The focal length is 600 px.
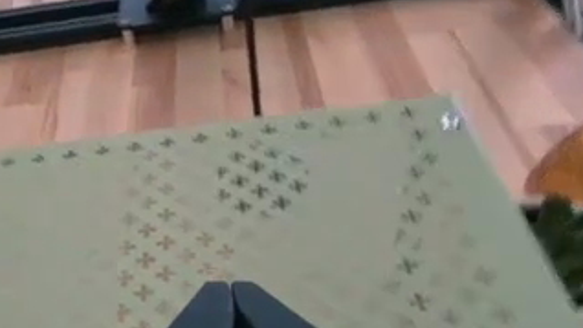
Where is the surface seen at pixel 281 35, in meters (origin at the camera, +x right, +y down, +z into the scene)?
(-0.014, -0.133, 0.641)

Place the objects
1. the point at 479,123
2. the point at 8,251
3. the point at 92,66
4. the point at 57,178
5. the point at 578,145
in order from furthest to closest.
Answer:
the point at 92,66 → the point at 479,123 → the point at 578,145 → the point at 57,178 → the point at 8,251

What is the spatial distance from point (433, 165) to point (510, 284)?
0.066 meters

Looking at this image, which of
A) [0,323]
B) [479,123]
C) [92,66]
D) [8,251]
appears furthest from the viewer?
[92,66]

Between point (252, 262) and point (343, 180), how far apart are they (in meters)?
0.059

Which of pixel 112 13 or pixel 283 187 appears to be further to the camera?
pixel 112 13

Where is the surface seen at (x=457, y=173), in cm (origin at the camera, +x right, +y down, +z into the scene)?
(6.7, 0.4, 26.5)

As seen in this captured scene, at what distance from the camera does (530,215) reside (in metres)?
0.333

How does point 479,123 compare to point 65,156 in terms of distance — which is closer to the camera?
point 65,156

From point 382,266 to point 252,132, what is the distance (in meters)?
0.098

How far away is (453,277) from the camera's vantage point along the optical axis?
224 millimetres

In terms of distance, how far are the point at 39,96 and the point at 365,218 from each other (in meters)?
0.452

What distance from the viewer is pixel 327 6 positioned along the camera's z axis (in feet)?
2.224

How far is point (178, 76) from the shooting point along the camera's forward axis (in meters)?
0.595

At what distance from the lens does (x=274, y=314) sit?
9.0 centimetres

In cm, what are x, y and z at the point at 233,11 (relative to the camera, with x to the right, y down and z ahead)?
(-6.5, -16.3, 65.2)

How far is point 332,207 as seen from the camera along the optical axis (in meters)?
0.252

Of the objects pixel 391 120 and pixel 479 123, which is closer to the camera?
pixel 391 120

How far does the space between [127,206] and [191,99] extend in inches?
12.56

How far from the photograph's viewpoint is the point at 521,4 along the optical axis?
663 millimetres

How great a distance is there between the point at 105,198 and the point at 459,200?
0.149 metres

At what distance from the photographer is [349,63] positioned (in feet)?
1.956

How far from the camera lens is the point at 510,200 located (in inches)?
9.95
